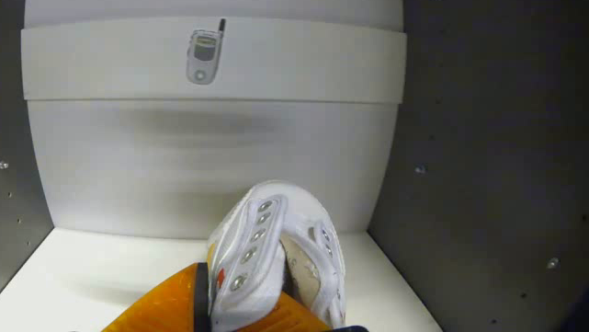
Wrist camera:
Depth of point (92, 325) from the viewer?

14.5 cm or so.

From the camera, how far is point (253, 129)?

The depth is 23.5 cm.

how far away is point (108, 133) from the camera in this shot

It's about 20.6 cm away.

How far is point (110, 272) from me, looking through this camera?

20.2 cm or so.

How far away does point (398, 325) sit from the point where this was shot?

Roughly 19.4 cm from the viewpoint.

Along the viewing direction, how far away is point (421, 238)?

23.8 cm or so.

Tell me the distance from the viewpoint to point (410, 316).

That's 20.2 cm.

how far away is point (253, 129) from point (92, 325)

I get 21.1 cm.

